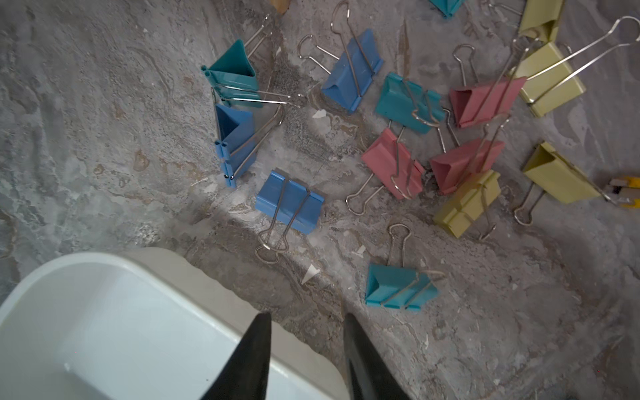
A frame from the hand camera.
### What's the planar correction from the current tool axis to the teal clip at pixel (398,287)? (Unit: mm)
Right by 72 mm and down by 53 mm

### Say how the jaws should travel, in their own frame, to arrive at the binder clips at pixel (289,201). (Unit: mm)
Left by 16 mm, up by 4 mm and forward by 98 mm

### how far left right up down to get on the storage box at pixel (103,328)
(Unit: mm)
Left by 165 mm and down by 81 mm

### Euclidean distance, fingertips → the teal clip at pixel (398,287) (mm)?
113 mm

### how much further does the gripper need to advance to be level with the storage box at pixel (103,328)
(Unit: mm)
53 mm

